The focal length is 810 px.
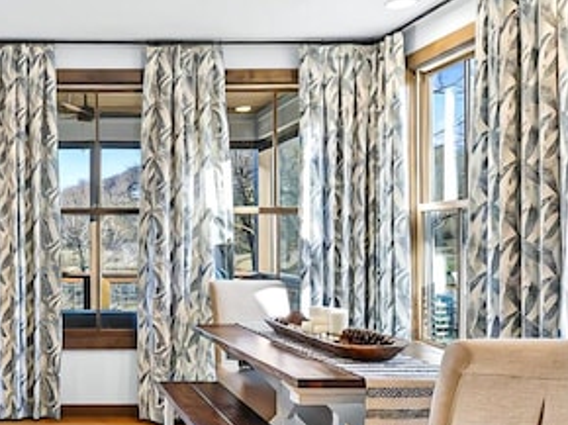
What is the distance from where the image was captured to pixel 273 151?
593cm

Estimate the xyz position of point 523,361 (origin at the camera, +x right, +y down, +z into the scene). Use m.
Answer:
(0.60, 0.38, 2.15)

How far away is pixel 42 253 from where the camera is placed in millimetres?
5309

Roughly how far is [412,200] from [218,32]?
1694 millimetres

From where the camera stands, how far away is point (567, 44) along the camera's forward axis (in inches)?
146

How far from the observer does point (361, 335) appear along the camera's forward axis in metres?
3.27

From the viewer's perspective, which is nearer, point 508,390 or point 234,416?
point 508,390

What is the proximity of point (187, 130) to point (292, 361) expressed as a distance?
2.78 metres

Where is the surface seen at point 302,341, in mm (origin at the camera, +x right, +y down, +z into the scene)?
(76, 578, 3633)

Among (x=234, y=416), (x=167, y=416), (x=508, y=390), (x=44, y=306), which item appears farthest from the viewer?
(x=44, y=306)

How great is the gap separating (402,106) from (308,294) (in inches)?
55.0

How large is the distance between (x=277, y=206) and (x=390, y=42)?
4.47ft

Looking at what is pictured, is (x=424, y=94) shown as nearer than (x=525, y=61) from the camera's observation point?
No

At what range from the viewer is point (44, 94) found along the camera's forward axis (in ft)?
17.6

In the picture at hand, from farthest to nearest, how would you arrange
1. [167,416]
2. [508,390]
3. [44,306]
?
[44,306], [167,416], [508,390]

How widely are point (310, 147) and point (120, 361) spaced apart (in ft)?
6.57

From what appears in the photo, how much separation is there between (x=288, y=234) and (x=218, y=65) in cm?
130

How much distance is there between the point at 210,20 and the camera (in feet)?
16.6

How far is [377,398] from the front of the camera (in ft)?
8.77

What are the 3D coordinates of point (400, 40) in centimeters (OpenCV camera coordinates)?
(74, -112, 545)

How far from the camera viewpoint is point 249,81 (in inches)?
226

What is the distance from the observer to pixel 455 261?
506 centimetres

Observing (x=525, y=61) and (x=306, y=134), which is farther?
(x=306, y=134)
